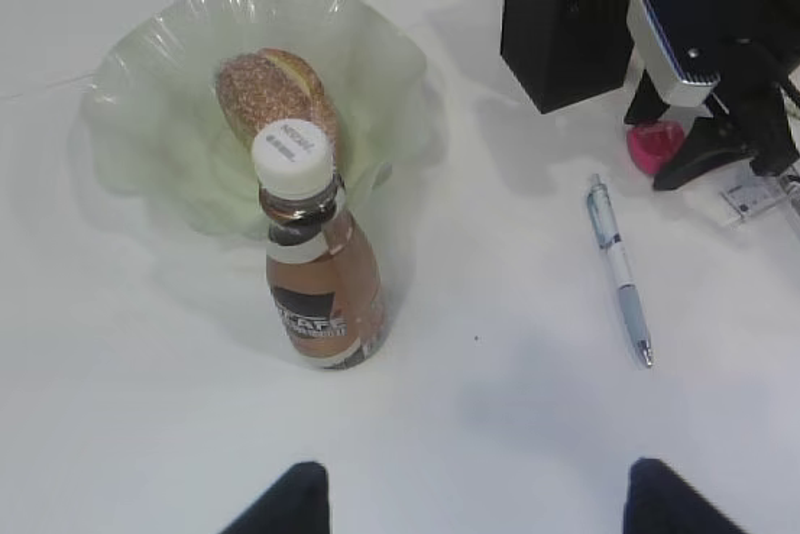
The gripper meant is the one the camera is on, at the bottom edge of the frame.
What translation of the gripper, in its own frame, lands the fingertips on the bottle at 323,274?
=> Left: 7.1 cm; down: 2.8 cm; forward: 22.6 cm.
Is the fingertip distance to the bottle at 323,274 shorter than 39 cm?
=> Yes.
